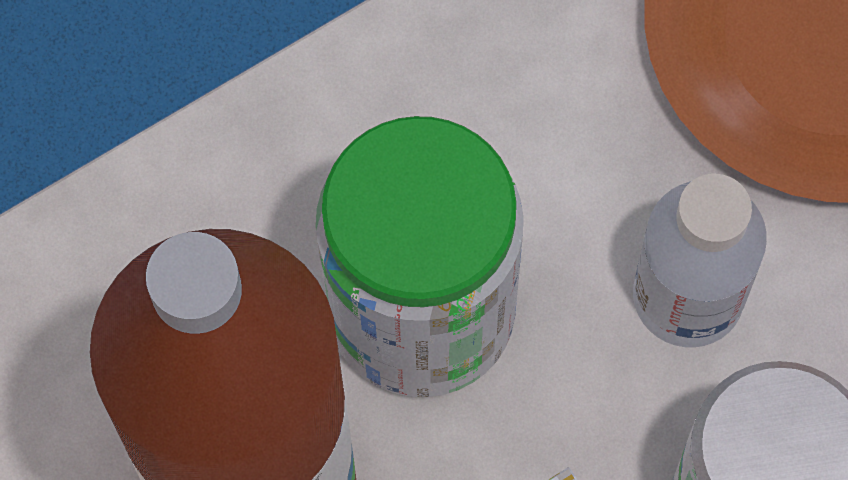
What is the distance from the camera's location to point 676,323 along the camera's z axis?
3.546 feet

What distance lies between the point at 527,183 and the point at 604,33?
0.09 meters

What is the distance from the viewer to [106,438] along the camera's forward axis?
3.602 ft

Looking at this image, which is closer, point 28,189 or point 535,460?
point 535,460

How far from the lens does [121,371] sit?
846mm

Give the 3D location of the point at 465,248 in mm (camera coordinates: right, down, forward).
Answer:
(17, 3, 977)

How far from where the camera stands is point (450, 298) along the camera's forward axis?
38.53 inches

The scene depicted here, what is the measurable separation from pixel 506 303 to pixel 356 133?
0.495 feet

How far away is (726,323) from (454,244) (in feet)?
0.55

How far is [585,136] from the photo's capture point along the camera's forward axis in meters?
1.14

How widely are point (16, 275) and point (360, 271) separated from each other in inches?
8.69

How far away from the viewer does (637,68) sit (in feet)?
3.79

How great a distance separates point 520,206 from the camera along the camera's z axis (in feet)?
3.29

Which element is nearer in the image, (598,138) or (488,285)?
(488,285)

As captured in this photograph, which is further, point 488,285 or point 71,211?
point 71,211

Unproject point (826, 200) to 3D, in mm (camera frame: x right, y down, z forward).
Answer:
(183, -18, 1111)

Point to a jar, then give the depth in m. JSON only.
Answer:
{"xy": [420, 255], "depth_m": 0.976}

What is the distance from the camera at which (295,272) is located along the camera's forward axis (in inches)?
34.07
